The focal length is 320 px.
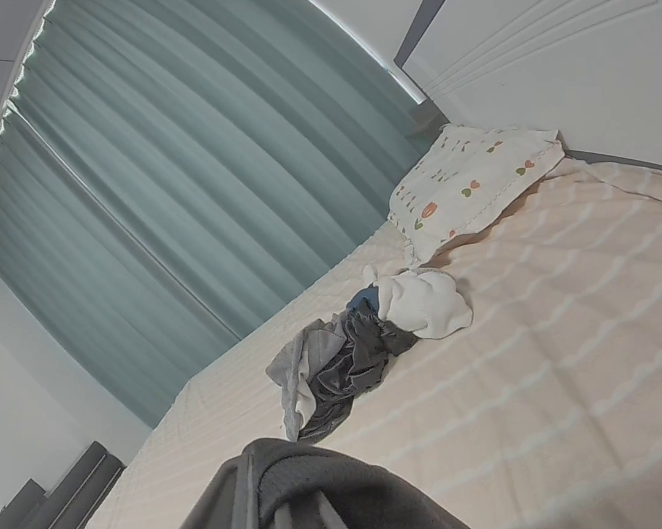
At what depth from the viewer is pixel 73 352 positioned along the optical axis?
2.294 metres

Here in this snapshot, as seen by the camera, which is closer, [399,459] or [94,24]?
[399,459]

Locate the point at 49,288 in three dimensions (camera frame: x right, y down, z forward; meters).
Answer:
(-2.397, 0.169, 2.051)

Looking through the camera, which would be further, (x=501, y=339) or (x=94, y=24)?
(x=94, y=24)

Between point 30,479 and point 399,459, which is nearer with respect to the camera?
point 399,459

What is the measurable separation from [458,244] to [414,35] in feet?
1.960

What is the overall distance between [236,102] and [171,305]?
139.4 cm

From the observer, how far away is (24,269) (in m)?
2.004

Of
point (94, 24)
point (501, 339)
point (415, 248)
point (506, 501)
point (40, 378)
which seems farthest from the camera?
point (40, 378)

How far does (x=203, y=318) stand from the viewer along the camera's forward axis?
202.5cm

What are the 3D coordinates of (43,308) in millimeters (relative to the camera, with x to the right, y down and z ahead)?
(-2621, 372, 2139)

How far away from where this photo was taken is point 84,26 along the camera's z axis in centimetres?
134.0

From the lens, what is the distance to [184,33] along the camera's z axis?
1407mm

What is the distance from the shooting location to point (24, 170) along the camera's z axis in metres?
1.683

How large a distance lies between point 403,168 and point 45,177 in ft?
7.947

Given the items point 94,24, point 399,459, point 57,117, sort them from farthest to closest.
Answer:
point 57,117 > point 94,24 > point 399,459

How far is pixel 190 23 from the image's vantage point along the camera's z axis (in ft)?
4.555

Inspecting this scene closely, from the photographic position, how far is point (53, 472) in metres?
1.721

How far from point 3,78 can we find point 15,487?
333.5 cm

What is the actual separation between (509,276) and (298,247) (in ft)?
4.510

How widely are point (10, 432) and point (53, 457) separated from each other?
46.4 centimetres

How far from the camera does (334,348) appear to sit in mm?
609

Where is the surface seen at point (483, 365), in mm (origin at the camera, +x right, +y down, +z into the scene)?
(220, 137, 432)
